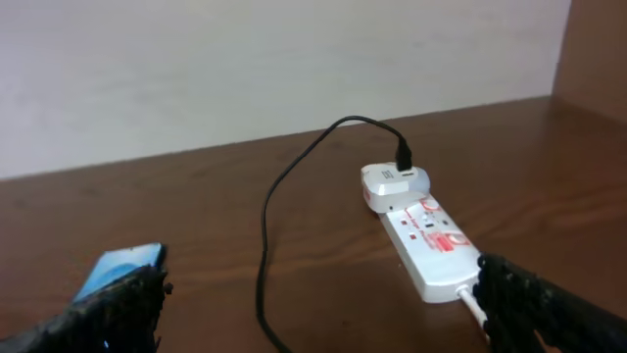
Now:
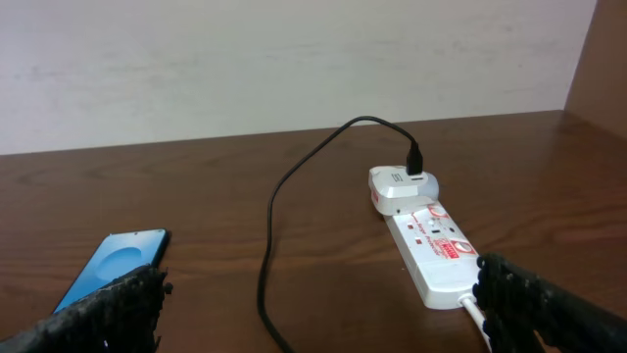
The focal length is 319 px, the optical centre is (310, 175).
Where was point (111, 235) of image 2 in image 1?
[107, 253]
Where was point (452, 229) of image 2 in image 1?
[445, 222]
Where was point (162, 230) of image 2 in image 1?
[157, 244]
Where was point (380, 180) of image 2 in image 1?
[371, 179]
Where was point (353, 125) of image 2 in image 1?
[339, 125]
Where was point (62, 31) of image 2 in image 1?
[45, 52]
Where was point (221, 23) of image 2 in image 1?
[204, 32]
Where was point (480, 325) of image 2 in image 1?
[478, 315]
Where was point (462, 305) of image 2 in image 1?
[460, 297]
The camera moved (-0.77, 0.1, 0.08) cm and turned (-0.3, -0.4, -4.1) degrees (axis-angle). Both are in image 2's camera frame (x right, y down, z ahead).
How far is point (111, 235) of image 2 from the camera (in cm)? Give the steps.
Same point in image 1: (107, 253)
Lens distortion: small
Without the rotation = (107, 253) rotated by (0.3, 0.4, 4.1) degrees = (105, 236)
Shift in x = 105 - 111 = -6 px, too small to triangulate
Depth ≈ 36.7 cm
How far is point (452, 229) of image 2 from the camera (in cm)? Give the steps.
Same point in image 1: (445, 222)
Lens distortion: small
Without the rotation = (445, 222) rotated by (0.3, 0.4, 4.1) degrees = (444, 230)
Shift in x = 444 - 452 = -8 px, too small to triangulate
Depth ≈ 31.2 cm
